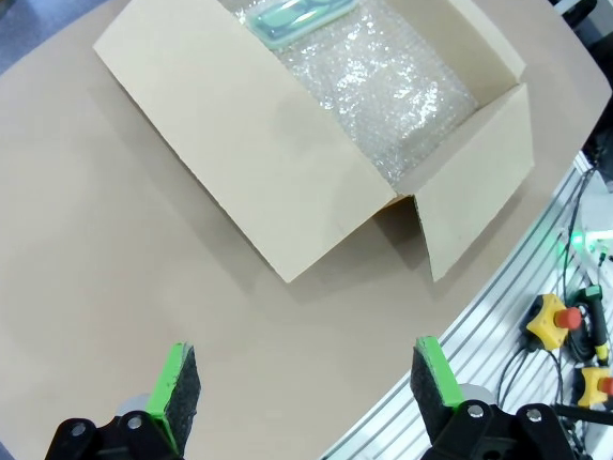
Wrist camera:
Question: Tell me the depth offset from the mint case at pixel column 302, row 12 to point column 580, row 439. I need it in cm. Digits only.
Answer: 17.9

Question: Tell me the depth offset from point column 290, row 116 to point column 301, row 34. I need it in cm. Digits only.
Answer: 9.5

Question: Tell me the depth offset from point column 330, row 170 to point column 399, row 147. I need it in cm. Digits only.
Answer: 10.7

